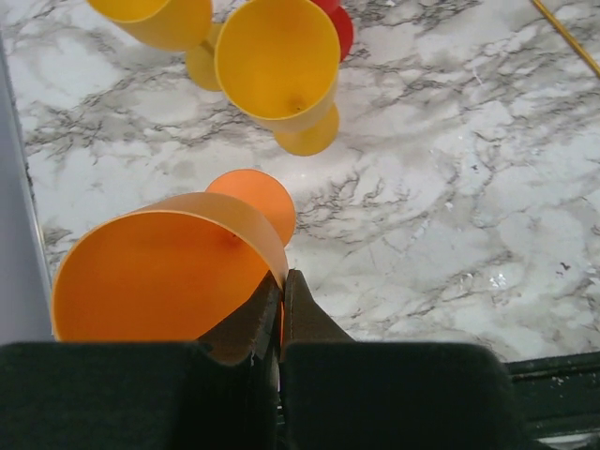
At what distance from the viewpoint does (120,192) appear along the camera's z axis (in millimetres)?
437

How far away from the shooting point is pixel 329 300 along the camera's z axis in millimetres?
411

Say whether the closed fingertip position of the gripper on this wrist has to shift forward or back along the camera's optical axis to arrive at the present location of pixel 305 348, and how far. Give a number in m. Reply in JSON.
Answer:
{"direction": "back", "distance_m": 0.116}

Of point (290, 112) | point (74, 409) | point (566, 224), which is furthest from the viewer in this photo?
point (566, 224)

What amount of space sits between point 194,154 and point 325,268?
19.9 cm

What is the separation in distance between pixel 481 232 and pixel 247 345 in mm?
371

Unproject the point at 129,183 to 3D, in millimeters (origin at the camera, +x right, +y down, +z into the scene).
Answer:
(-206, -55, 435)

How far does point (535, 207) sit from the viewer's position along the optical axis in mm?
377

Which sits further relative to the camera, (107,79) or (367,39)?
(107,79)

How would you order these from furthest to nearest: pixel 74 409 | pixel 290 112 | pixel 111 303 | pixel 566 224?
pixel 566 224, pixel 290 112, pixel 111 303, pixel 74 409

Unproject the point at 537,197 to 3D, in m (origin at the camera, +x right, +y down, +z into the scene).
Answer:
(0.243, -0.033, 0.377)

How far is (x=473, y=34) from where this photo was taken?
377 millimetres

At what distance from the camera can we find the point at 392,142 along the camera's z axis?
15.47 inches

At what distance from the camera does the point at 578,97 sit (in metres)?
0.367

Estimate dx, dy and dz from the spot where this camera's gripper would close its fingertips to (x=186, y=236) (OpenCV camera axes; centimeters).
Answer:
(-5.1, -1.5, 3.3)

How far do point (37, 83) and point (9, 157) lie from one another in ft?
0.336

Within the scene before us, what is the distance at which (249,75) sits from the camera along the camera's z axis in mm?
285

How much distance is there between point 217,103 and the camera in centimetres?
41.6

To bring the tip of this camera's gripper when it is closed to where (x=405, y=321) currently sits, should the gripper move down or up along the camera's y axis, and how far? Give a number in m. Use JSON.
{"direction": "down", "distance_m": 0.081}

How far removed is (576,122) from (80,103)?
1.810ft

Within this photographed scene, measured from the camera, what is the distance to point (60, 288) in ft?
0.408

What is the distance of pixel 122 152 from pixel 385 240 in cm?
32.4

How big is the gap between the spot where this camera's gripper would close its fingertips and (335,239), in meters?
0.261

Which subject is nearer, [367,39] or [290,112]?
[290,112]

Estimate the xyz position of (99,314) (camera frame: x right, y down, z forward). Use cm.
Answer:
(-7.9, 3.3, 14.1)

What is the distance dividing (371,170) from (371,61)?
0.116m

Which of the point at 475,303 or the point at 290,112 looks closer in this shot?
the point at 290,112
